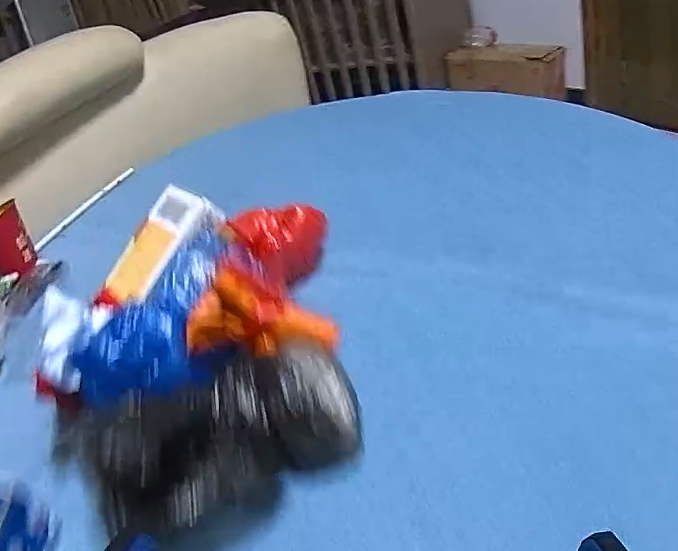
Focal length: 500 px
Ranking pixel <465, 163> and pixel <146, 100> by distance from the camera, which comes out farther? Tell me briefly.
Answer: I'd go with pixel <146, 100>.
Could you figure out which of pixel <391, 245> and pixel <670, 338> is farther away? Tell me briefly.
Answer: I'd go with pixel <391, 245>.
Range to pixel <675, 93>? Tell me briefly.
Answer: Estimated at 75.8 inches.
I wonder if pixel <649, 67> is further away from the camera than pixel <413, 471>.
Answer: yes
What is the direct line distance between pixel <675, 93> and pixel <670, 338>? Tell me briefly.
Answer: About 95.4 inches.
